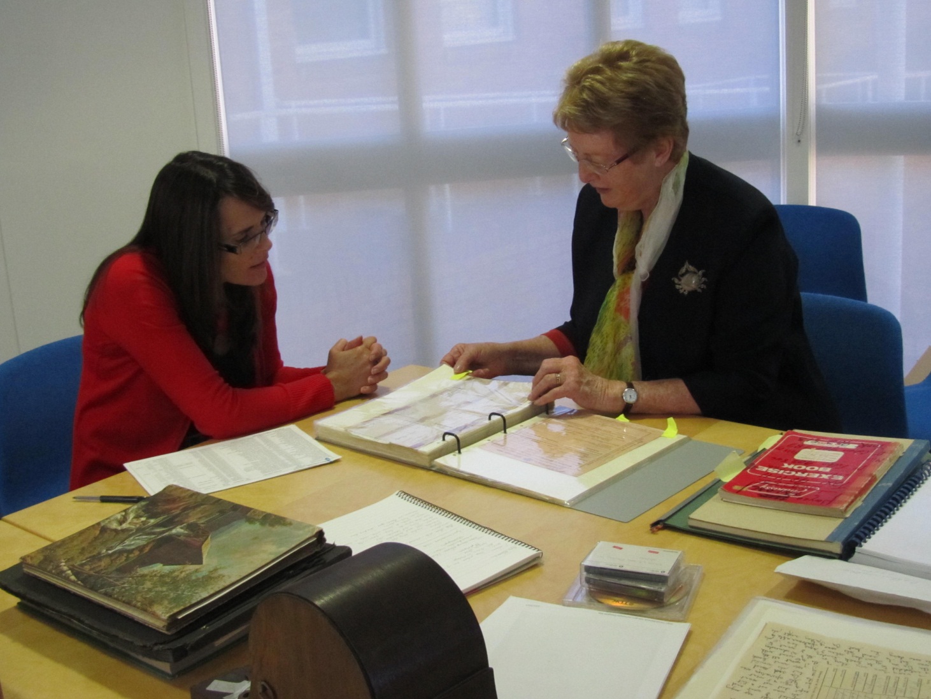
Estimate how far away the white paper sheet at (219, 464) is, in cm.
157.8
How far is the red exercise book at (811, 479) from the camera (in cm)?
122.6
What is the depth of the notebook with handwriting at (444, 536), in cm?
119.6
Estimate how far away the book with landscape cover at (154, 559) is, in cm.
102.6
